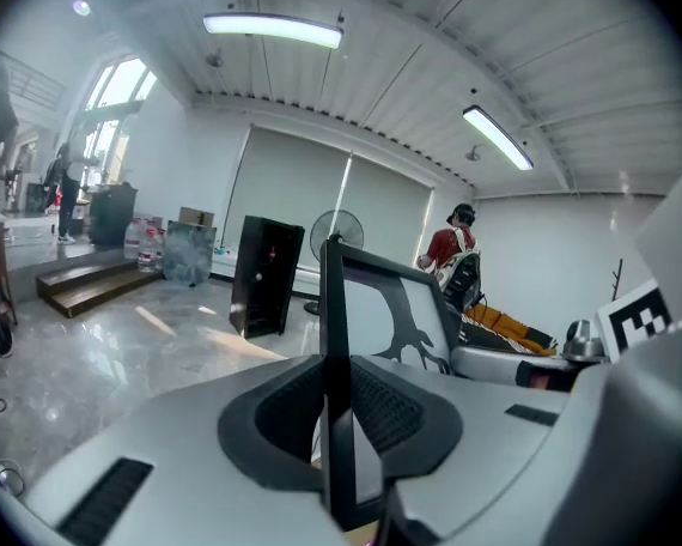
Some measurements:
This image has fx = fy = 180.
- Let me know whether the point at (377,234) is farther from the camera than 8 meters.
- no
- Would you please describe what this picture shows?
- A wide-angle view of a bright indoor room shows a gripper holding a dark-framed picture, with a fan, a black cabinet, water bottles and people in the background.
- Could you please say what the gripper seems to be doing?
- Holding a framed picture
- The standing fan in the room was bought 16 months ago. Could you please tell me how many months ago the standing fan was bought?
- The standing fan was bought 16 months ago.
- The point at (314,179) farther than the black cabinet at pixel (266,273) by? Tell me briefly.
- Roughly 1.20 meters farther from the camera.
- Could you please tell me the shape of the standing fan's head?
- Round
